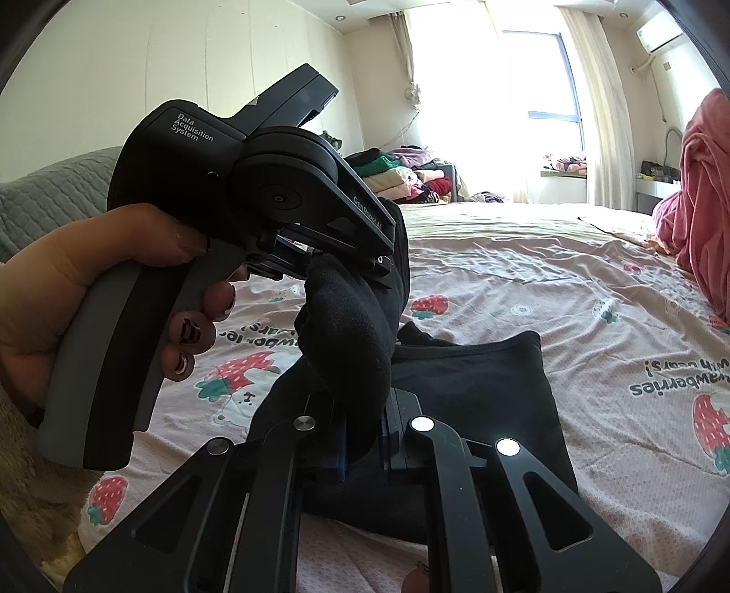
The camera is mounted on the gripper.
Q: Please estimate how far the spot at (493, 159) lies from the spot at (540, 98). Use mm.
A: Somewhere around 1065 mm.
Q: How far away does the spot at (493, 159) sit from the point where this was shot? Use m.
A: 2.260 m from the camera.
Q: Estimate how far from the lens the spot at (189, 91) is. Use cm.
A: About 94.3 cm from the camera.
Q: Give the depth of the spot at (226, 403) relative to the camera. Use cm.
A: It's roughly 27.7 cm from the lens.
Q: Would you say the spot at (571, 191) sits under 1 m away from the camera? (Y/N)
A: N
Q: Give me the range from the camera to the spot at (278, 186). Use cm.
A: 8.2 cm, roughly.
